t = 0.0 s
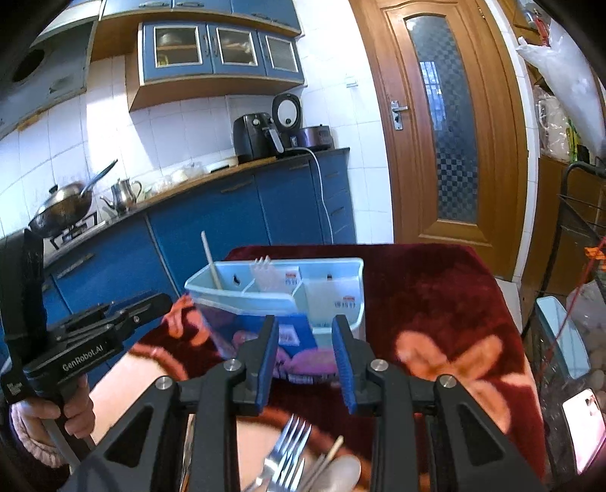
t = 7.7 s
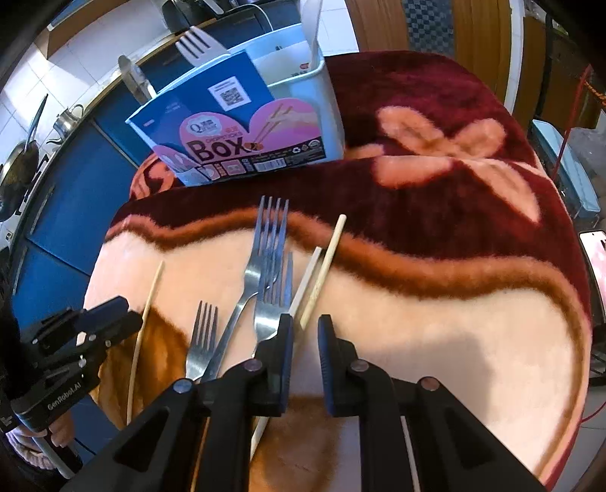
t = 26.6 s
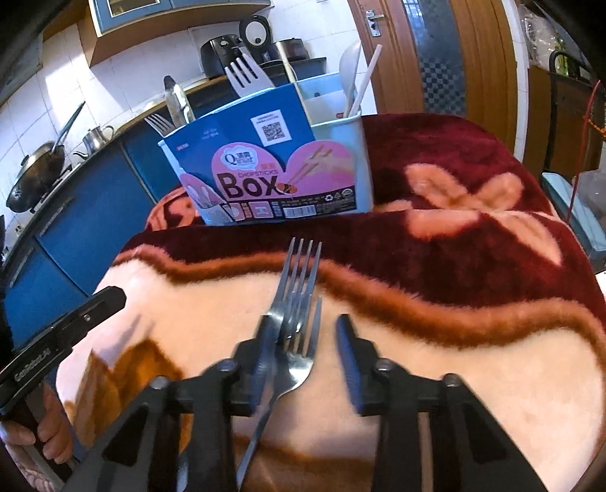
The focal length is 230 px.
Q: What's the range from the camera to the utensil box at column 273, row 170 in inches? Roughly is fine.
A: Roughly 6 inches.
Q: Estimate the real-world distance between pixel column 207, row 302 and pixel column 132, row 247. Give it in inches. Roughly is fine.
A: Roughly 9 inches.
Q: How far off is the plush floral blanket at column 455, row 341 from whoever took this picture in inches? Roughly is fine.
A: Roughly 4 inches.
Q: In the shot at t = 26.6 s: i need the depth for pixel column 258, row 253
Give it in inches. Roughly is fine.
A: Roughly 7 inches.
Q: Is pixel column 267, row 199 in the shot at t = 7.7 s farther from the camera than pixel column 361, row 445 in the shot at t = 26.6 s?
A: Yes.
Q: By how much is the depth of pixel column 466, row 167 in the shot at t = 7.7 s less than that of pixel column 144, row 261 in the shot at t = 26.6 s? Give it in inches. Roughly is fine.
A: 4 inches.
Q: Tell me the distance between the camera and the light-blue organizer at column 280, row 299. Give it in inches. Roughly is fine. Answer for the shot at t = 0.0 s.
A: Roughly 7 inches.
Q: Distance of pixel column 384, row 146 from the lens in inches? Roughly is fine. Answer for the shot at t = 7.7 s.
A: Roughly 7 inches.
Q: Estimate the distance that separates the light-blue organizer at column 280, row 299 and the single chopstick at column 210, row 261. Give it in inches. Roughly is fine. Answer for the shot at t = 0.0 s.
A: Roughly 6 inches.
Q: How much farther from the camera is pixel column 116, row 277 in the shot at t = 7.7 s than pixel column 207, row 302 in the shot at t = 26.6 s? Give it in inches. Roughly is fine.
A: 2 inches.
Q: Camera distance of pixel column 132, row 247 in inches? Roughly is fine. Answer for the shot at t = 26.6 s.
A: Roughly 11 inches.
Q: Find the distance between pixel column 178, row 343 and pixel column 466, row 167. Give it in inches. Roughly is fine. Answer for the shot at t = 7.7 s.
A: Roughly 10 inches.
